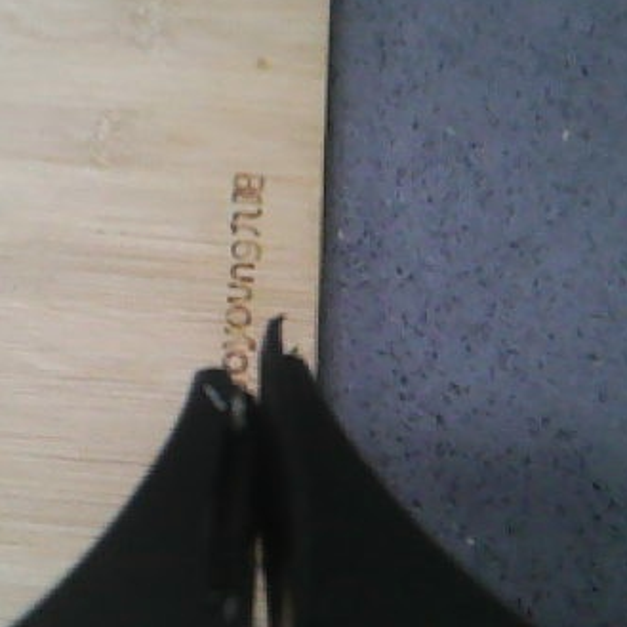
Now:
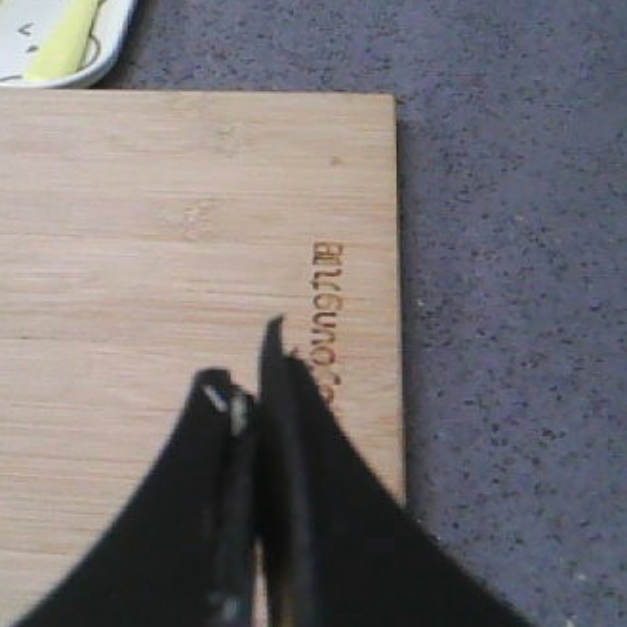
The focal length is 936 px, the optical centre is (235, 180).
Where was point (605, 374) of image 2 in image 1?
[515, 322]
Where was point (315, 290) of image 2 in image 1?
[234, 235]
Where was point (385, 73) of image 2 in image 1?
out of view
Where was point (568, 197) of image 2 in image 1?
[505, 104]
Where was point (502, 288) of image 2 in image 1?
[425, 219]
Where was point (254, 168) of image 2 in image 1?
[171, 69]
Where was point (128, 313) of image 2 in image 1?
[34, 259]
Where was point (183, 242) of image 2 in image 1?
[93, 168]
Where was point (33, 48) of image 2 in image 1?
out of view
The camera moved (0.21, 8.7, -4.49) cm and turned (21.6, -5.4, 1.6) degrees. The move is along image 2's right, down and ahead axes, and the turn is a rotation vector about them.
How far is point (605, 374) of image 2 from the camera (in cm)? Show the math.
In image 1: (515, 322)
Lens distortion: small
Without the rotation = (515, 322) rotated by (-21.6, 5.4, -1.6) degrees = (675, 728)
Parallax in y = 728 − 374 = 354 px
Pixels from centre = 728 − 180 = 548 px
Depth = (focal length × move down − pixels from centre × move ahead) ÷ parallax = (936 × 8.7 − 548 × (-4.49)) ÷ 354 = (8143.2 − (-2460.52)) ÷ 354 = 10603.72 ÷ 354 = 30.0 cm
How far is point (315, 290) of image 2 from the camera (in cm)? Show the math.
In image 1: (234, 235)
Lens distortion: small
Without the rotation = (234, 235) rotated by (-21.6, 5.4, -1.6) degrees = (335, 616)
Parallax in y = 616 − 290 = 326 px
Pixels from centre = 616 − 180 = 436 px
Depth = (focal length × move down − pixels from centre × move ahead) ÷ parallax = (936 × 8.7 − 436 × (-4.49)) ÷ 326 = (8143.2 − (-1957.64)) ÷ 326 = 10100.84 ÷ 326 = 31.0 cm
